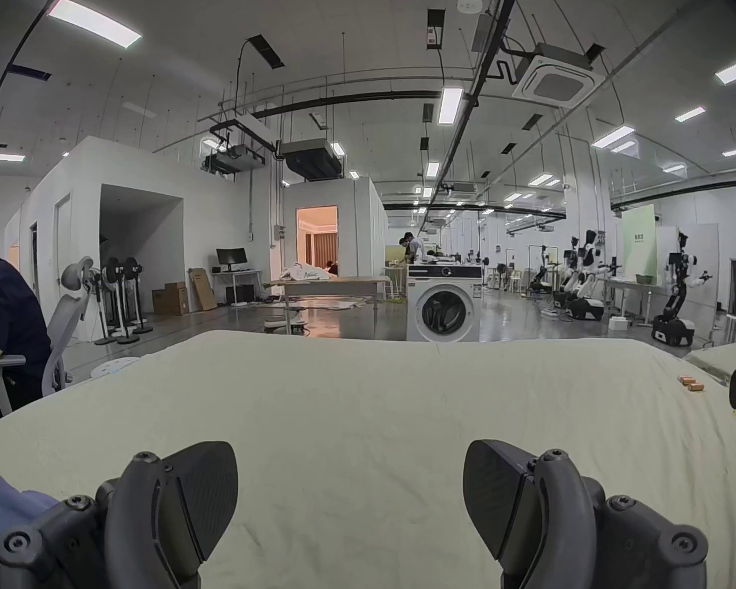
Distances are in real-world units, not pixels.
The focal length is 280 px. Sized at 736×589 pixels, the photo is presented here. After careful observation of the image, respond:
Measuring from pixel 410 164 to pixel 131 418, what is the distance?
9.503 meters

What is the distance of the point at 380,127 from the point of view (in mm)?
7758

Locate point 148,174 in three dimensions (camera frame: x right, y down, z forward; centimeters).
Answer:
(-381.8, -223.8, 367.1)

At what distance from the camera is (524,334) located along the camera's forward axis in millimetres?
3273

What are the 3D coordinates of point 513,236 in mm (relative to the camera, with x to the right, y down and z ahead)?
(4290, -1756, 7537)

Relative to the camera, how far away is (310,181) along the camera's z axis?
7041 mm

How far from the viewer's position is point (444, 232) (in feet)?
26.165

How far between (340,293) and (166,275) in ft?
15.517

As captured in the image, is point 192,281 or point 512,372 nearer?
point 512,372

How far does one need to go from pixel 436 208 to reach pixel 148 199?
23.790ft

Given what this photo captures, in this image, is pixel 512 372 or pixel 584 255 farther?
pixel 584 255

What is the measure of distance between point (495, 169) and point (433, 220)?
2.960 m

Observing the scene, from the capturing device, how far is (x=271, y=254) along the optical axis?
6.665 meters

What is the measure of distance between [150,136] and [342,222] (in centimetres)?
636.9

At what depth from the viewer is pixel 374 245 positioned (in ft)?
23.994

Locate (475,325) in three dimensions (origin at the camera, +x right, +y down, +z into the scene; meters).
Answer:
(0.852, 0.233, 2.119)

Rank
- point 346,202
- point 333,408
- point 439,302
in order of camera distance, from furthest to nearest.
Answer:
1. point 346,202
2. point 439,302
3. point 333,408

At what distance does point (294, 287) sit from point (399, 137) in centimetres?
797.9

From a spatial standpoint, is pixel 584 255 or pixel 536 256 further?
pixel 536 256

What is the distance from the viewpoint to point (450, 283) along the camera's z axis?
82.35 inches

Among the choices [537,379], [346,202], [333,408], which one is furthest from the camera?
[346,202]

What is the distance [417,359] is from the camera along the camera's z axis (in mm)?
839

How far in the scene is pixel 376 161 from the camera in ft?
28.318
